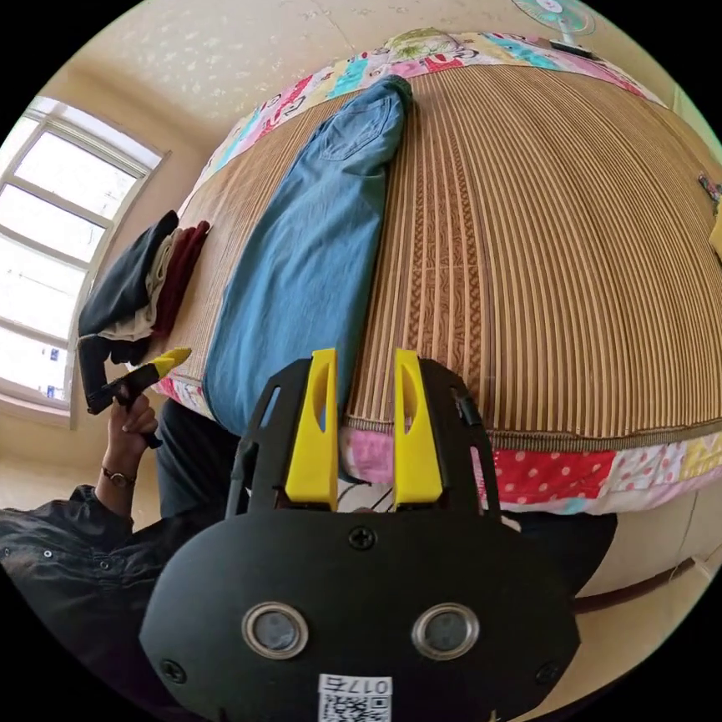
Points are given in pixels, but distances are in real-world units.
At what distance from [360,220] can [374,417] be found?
0.192m

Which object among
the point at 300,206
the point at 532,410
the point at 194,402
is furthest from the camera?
the point at 194,402

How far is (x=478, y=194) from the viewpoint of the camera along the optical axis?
182 millimetres

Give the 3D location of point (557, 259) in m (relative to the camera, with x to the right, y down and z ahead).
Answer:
(0.162, -0.083, 0.141)

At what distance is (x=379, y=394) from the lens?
186 millimetres

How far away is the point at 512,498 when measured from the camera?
14.4 cm

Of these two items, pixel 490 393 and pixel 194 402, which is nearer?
pixel 490 393

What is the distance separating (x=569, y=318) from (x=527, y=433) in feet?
0.299

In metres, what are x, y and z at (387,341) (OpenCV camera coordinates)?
(0.022, -0.016, 0.194)

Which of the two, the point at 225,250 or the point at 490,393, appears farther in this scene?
the point at 225,250

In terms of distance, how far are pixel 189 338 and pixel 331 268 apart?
365mm

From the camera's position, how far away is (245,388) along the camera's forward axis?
248 millimetres

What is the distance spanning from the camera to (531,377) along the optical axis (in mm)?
138

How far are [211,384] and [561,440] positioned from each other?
0.387 m

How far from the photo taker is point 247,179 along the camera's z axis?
1.491 ft

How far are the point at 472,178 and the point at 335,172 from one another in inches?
6.68

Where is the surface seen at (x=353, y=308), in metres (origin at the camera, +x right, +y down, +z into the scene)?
(-0.007, -0.046, 0.200)

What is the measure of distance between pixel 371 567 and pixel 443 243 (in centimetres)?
22.4

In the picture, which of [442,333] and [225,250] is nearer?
[442,333]

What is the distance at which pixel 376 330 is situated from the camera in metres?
0.200

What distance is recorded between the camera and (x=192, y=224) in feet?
1.941

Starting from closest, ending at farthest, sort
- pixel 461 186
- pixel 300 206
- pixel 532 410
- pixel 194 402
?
pixel 532 410
pixel 461 186
pixel 300 206
pixel 194 402

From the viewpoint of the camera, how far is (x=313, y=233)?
237 millimetres
